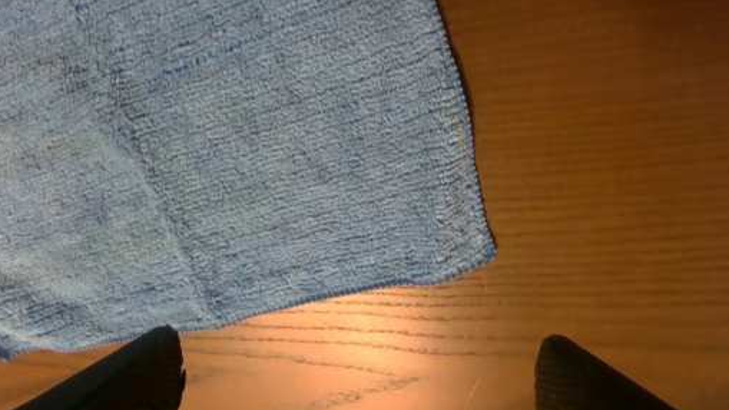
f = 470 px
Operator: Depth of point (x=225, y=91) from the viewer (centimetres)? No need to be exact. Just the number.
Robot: 20
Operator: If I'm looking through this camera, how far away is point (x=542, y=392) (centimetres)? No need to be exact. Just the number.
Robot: 9
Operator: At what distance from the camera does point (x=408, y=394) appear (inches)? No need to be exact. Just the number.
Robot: 9
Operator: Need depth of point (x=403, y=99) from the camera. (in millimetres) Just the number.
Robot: 189
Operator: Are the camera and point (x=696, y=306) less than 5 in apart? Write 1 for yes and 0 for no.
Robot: 0
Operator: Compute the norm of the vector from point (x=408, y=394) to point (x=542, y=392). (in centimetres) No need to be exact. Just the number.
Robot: 16
